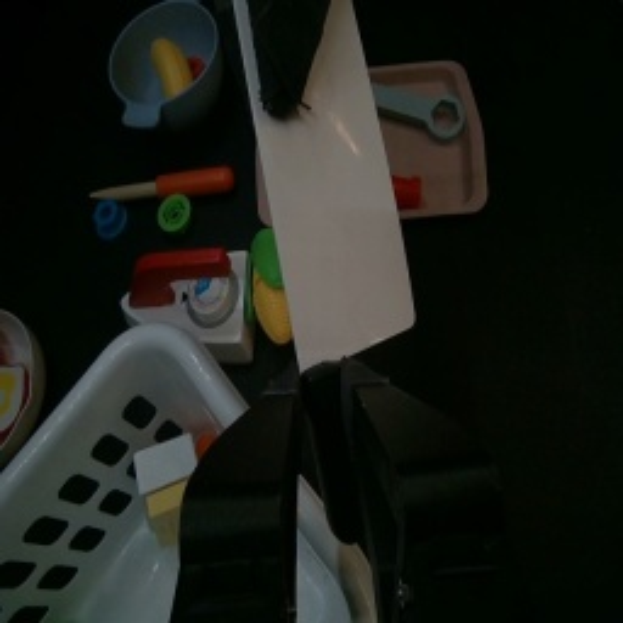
The distance between the lens and the spot at pixel (517, 178) is 37 cm.
The distance from the camera to the spot at pixel (427, 208) is 36 cm.
The spot at pixel (502, 132) appears at a camera distance of 39 cm.
Checking the spot at pixel (215, 526) against the spot at pixel (317, 585), the farther from the camera turns out to be the spot at pixel (317, 585).
The range from the camera to the spot at pixel (595, 390) is 30 cm.
